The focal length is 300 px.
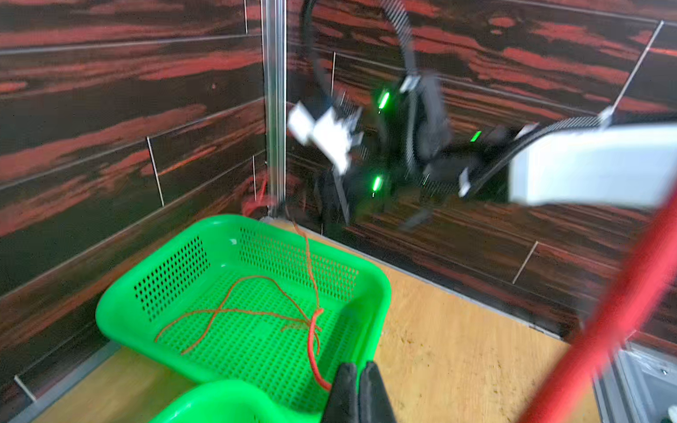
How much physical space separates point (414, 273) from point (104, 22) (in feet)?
2.17

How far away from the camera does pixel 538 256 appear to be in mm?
550

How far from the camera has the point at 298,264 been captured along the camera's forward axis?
22.15 inches

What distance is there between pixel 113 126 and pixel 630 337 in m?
0.93

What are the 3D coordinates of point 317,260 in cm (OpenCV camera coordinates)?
(-3.6, 8.3, 54.3)

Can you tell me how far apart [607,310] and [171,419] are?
37.2 cm

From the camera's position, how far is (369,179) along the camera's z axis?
1.105 feet

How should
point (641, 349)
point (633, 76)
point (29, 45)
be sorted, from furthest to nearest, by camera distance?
1. point (641, 349)
2. point (633, 76)
3. point (29, 45)

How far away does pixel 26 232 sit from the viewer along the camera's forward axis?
0.35 m

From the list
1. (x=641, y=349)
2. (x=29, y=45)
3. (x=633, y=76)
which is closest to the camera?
(x=29, y=45)

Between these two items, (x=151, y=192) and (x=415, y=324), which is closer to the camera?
(x=151, y=192)

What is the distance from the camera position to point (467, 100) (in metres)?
0.49

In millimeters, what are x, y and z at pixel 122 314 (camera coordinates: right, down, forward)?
(-297, 133, 431)

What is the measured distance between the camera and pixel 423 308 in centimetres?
57.4

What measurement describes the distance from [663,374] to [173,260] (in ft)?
2.90

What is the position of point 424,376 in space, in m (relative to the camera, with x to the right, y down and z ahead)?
(0.139, 0.247, 0.470)

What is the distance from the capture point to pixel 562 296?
566 millimetres

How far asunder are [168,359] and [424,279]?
512mm

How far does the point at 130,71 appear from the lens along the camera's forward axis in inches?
15.28

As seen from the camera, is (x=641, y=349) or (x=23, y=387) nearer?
(x=23, y=387)

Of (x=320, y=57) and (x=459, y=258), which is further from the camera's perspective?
(x=459, y=258)

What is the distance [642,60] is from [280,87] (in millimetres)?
585

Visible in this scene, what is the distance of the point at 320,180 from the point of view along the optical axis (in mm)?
348
